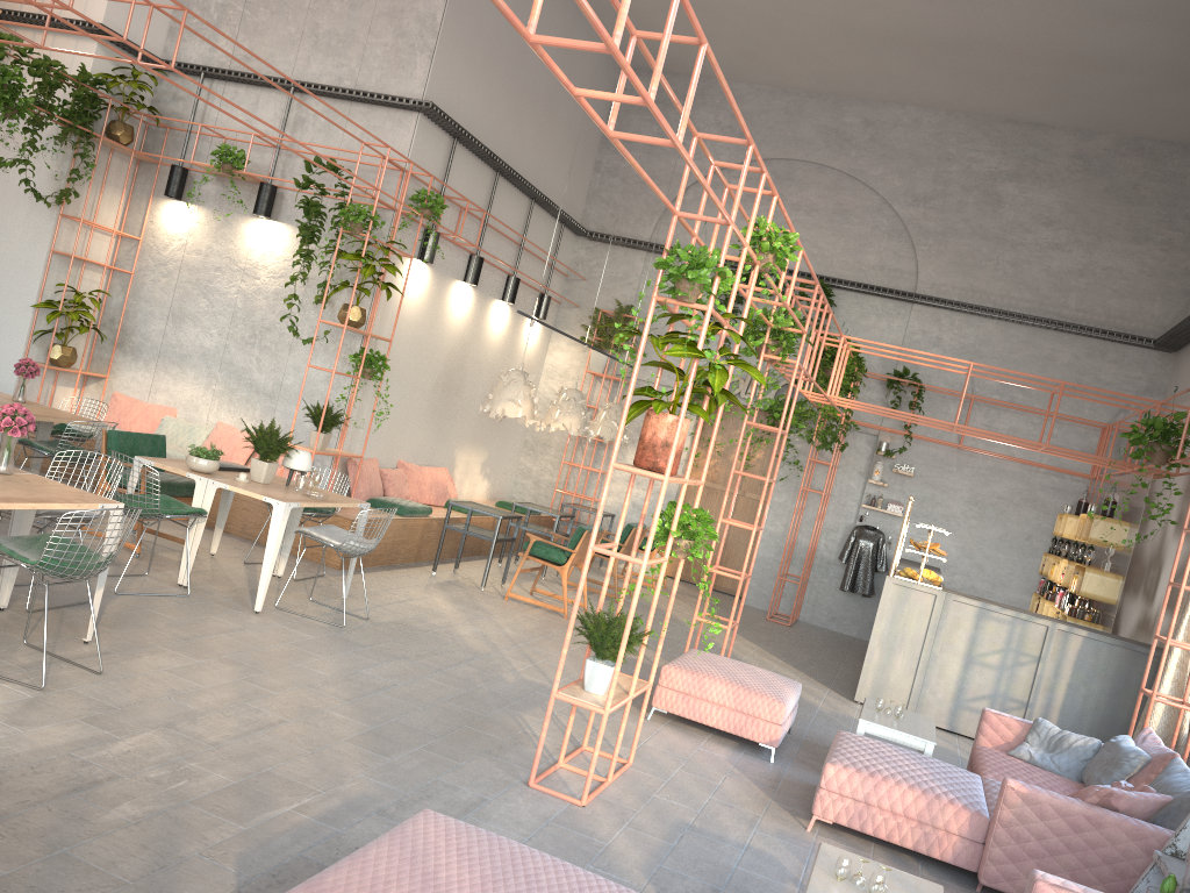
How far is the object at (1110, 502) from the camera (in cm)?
1066.9
